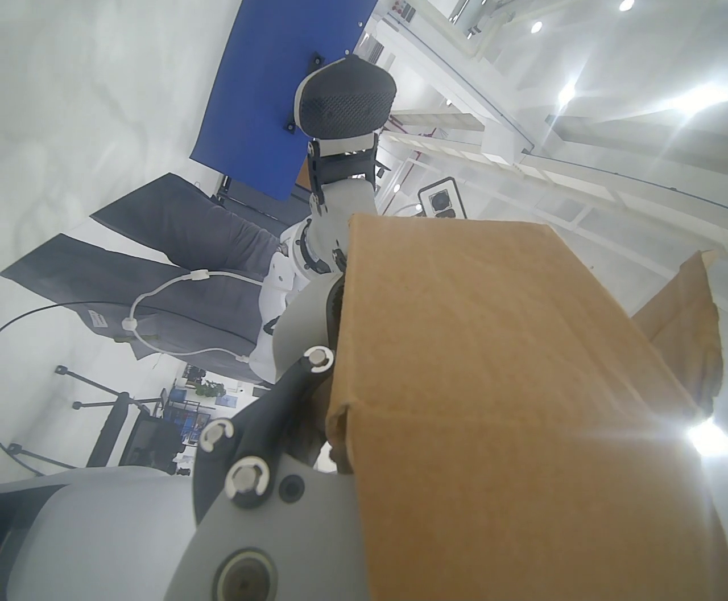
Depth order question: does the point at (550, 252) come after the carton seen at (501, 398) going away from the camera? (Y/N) Y
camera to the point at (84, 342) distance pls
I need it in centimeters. roughly 177.6 cm
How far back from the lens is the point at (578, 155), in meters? roughly 4.754 m
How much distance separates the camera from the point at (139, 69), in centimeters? roughly 21.3 cm
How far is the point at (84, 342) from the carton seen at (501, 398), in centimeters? roughly 257.1 cm
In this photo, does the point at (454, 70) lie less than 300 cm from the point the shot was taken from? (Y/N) N
